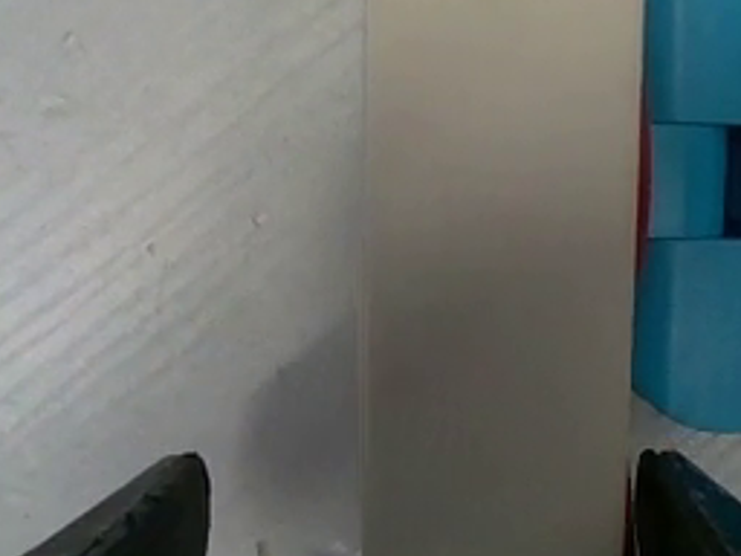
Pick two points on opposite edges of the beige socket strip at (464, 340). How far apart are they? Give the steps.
Physical size ~ 2.8 cm
Endpoints: (363, 340), (629, 340)
Size in the image = 629 - 363 = 266 px
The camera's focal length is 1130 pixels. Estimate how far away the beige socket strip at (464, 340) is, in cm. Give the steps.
Distance from the camera = focal length * physical size / size in the image = 1130 * 2.8 / 266 = 11.9 cm
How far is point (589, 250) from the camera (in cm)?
11.6
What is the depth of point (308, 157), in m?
0.160
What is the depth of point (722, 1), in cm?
13.8
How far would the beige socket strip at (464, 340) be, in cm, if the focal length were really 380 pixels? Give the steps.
Distance from the camera = focal length * physical size / size in the image = 380 * 2.8 / 266 = 4.0 cm
